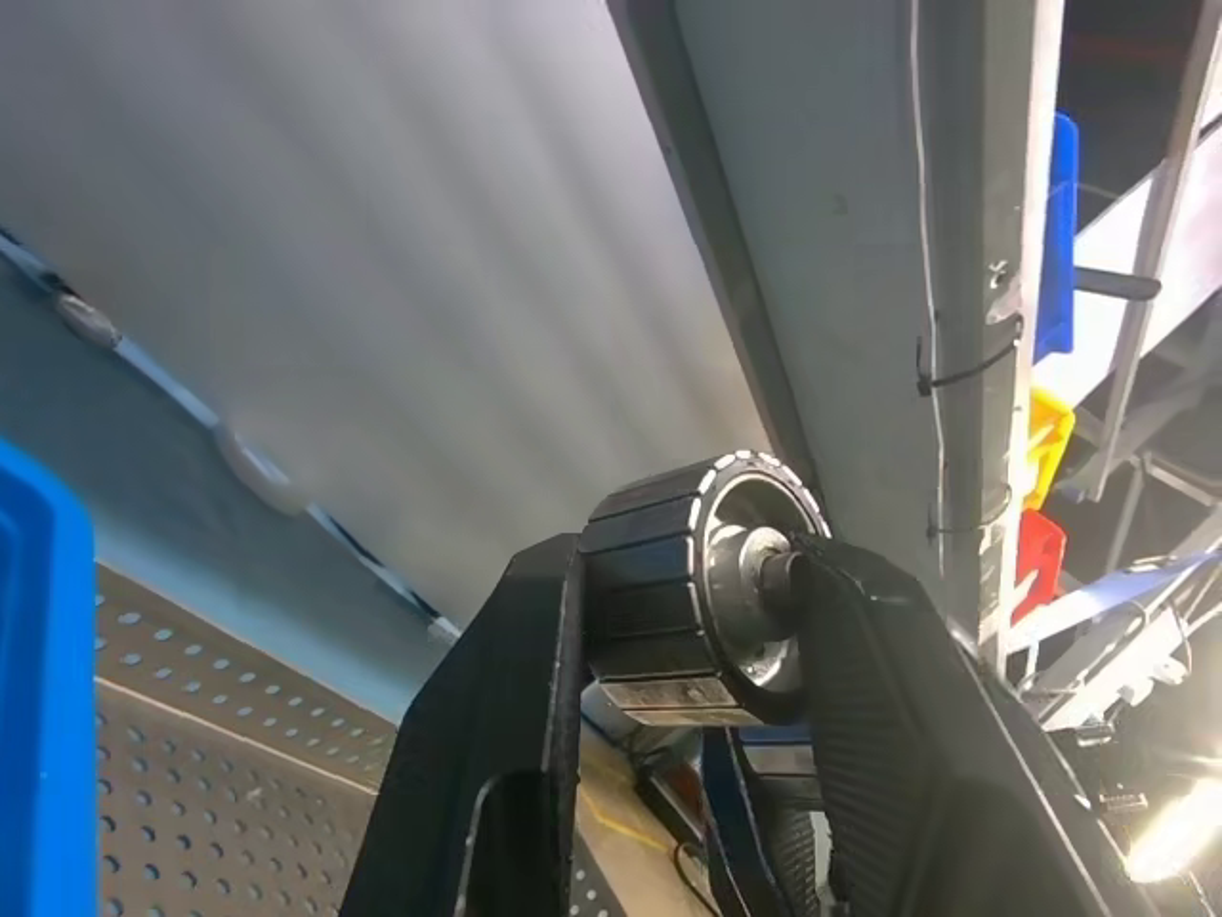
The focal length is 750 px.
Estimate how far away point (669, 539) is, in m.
0.093
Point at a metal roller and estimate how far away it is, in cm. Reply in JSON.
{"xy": [684, 549], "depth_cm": 9.1}
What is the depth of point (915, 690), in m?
0.065
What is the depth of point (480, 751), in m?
0.063
